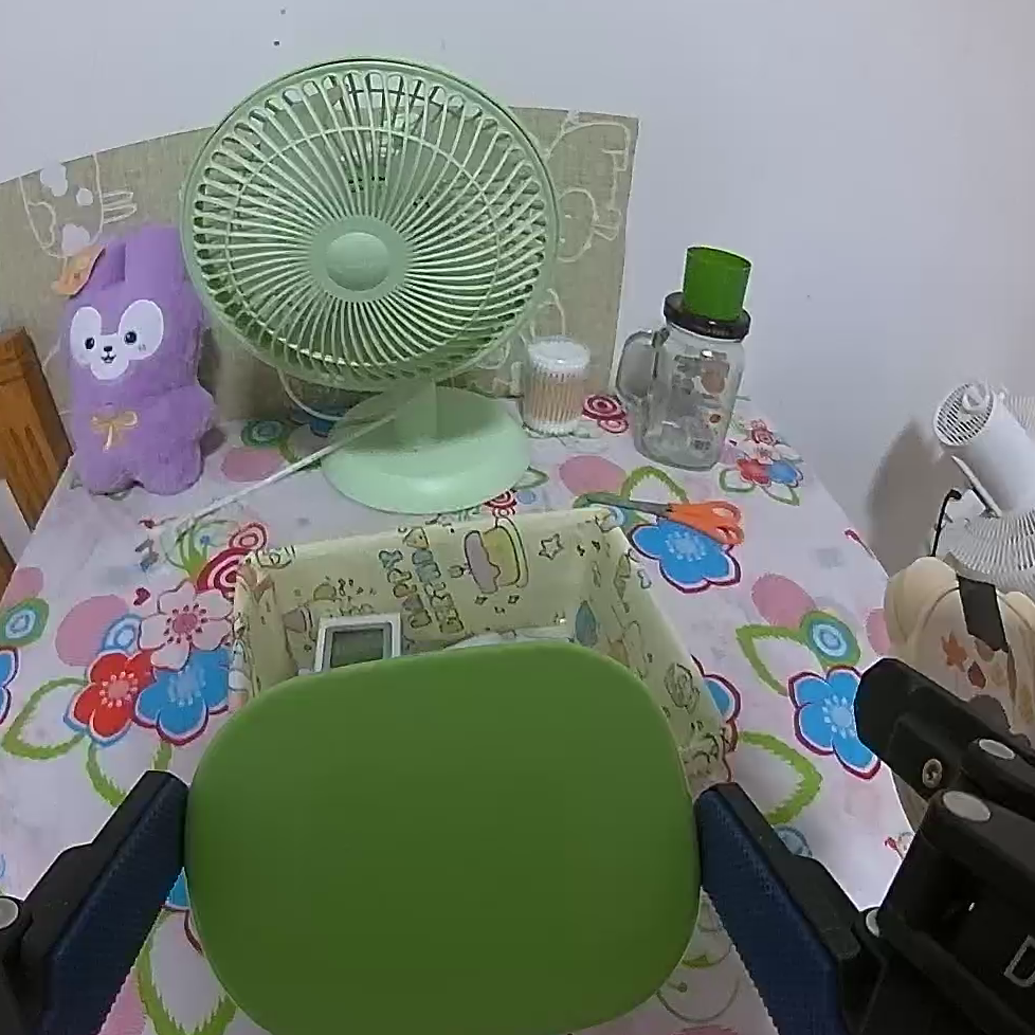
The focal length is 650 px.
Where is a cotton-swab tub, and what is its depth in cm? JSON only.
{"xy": [552, 385], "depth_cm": 53.1}
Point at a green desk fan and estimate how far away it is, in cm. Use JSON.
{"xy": [369, 280], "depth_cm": 31.8}
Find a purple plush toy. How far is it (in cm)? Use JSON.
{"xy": [133, 369], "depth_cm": 45.1}
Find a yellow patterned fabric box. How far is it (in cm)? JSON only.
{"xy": [631, 589], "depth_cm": 30.6}
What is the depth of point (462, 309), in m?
0.338
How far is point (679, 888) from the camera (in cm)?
10.3
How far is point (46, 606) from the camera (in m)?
0.428
